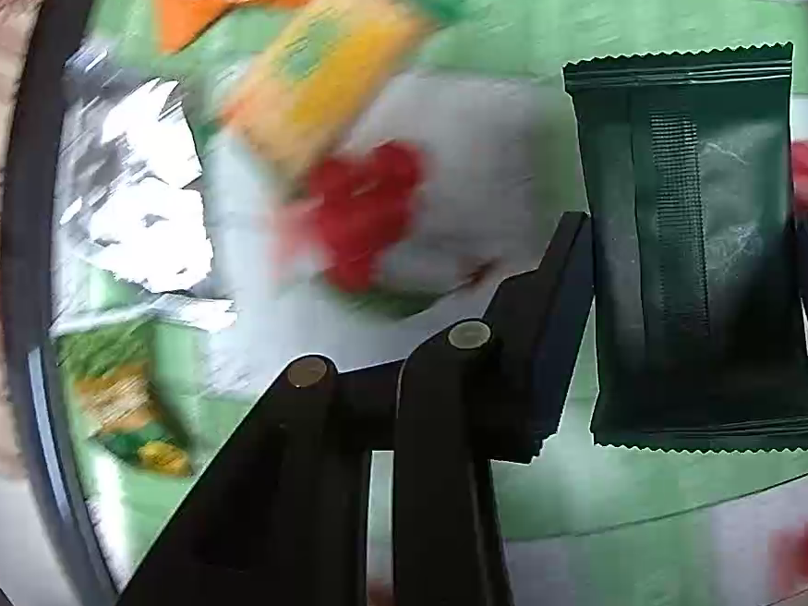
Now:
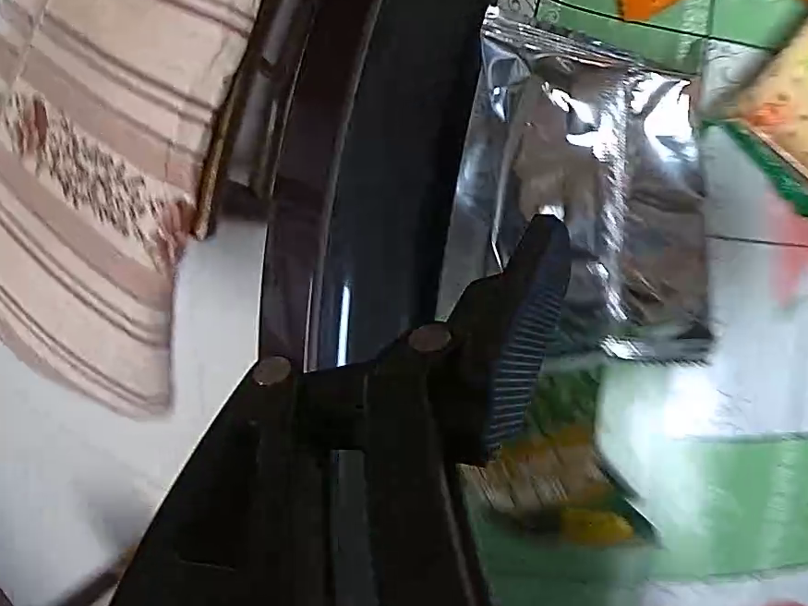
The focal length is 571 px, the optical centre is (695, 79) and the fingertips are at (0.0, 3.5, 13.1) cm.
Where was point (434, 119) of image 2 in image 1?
[55, 138]
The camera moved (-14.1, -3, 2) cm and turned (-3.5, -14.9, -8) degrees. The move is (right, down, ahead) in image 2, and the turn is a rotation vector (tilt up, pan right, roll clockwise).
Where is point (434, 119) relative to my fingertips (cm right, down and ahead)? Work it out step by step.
Same point in image 1: (55, 138)
Lens distortion: too large to triangulate
Depth by eye ≈ 15.3 cm
Right of the camera ≈ -7.5 cm
Down from the camera ≈ 1.2 cm
Offset = (right, down, depth) − fingertips = (-7.5, 1.2, 15.3) − (0.0, 3.5, 13.1) = (-7.5, -2.3, 2.2) cm
Between the fingers? no
